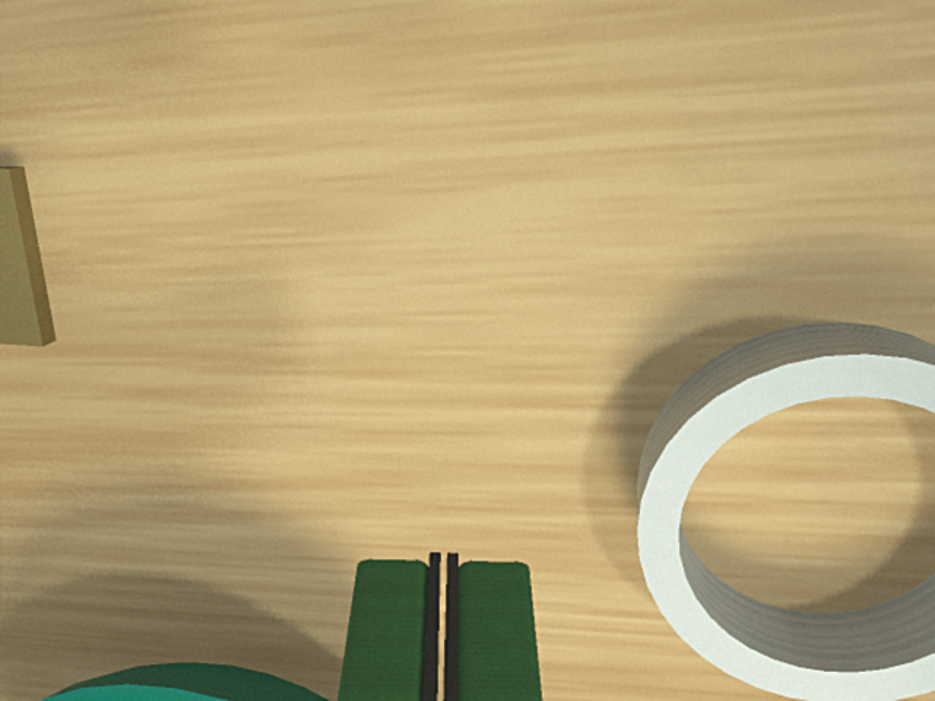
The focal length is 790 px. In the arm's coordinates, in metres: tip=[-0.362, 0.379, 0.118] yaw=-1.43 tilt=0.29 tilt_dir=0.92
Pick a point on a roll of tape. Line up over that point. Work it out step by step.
Roll of tape: at (734, 619)
Going straight down, the gripper lands at: (540, 337)
Error right in the image ~ 0.058 m
Error up in the image ~ -0.069 m
Image right, in the arm's axes = (cos(yaw), sin(yaw)) = (cos(-1.43), sin(-1.43)) = (0.140, -0.990)
Image up, in the arm's axes = (-sin(yaw), cos(yaw)) = (0.990, 0.140)
Move = error right * image right + error up * image up = 0.058 * (0.140, -0.990) + (-0.069) * (0.990, 0.140) = (-0.060, -0.067) m
Target = tip + move = (-0.362, 0.379) + (-0.060, -0.067) = (-0.422, 0.312) m
Length of the move = sqrt((-0.060)**2 + (-0.067)**2) = 0.090 m
Lined up to begin with (within 0.02 m)? 0.090 >= 0.02, so no
